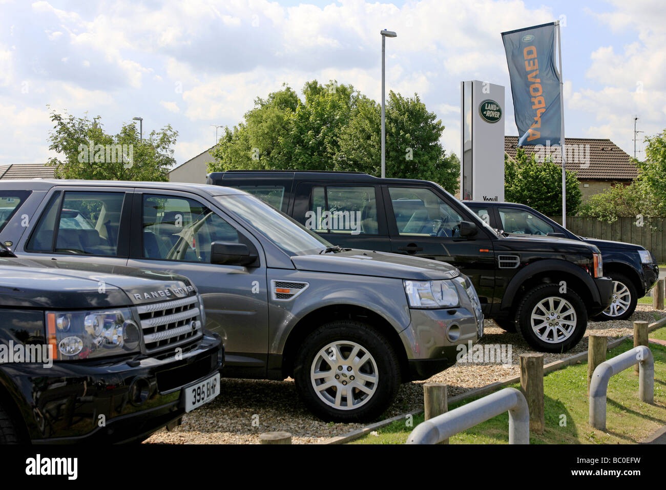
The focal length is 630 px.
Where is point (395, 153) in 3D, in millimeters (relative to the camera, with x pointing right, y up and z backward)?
(3759, 5477, -37469)

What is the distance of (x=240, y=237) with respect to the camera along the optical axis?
17.6 feet

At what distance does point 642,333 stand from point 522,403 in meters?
3.72

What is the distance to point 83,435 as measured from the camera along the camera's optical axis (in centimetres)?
310

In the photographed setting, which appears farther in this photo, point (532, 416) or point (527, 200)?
point (527, 200)

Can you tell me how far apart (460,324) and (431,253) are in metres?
2.83

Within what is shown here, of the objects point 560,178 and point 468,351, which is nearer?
point 468,351

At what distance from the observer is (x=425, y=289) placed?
515cm

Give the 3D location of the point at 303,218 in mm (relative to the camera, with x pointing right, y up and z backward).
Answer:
(-374, 335, -7797)

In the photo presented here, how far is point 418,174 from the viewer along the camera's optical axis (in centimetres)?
3831

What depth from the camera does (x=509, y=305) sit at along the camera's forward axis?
810 centimetres

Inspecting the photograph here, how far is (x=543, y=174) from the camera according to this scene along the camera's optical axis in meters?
31.9

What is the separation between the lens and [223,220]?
543 cm

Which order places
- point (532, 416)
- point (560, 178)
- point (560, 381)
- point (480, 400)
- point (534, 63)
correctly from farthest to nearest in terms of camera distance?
point (560, 178) → point (534, 63) → point (560, 381) → point (532, 416) → point (480, 400)

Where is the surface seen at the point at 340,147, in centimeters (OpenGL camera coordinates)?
(52, 641, -4131)

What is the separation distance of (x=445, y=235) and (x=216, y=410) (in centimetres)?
391

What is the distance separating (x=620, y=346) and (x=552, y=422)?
3.97 m

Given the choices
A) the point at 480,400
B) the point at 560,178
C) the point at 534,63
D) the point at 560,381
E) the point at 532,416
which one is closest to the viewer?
the point at 480,400

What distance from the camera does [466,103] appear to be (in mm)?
17969

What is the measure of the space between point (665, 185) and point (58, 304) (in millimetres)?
31711

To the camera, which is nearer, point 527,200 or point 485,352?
point 485,352

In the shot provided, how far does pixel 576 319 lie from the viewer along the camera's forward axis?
809cm

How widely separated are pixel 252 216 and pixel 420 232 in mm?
3029
